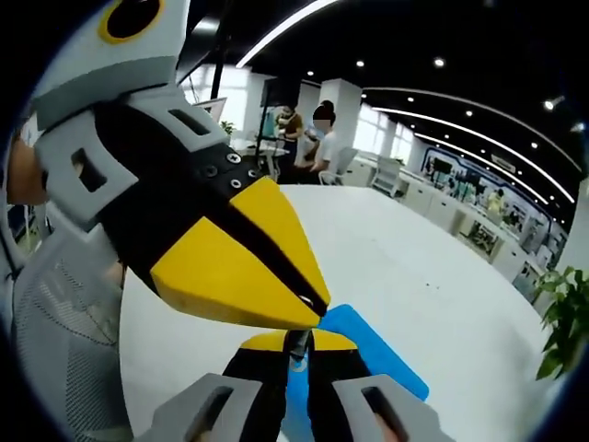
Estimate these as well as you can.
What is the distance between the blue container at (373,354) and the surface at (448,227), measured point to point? 243.7 cm
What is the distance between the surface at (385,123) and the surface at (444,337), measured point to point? 567.3 cm
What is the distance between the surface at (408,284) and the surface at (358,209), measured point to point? 40.2 cm
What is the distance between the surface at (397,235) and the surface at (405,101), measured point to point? 428.1 cm
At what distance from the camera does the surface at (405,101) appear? 303.2 cm
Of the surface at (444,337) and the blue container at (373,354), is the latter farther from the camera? no
